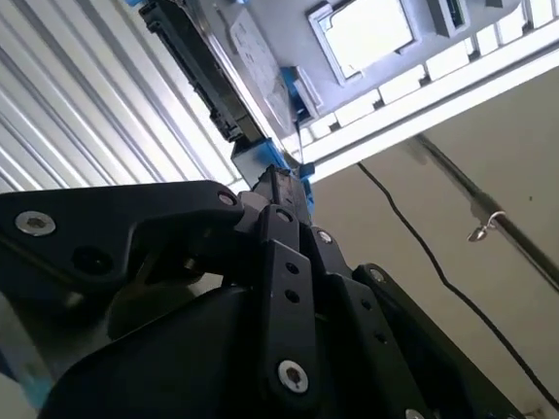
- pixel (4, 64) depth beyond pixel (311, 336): 0.214 m
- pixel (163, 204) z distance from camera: 0.095 m
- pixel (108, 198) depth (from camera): 0.086 m
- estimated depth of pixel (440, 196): 1.324 m
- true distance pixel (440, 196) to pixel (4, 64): 1.287 m
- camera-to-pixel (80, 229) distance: 0.074 m
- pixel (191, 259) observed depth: 0.109 m
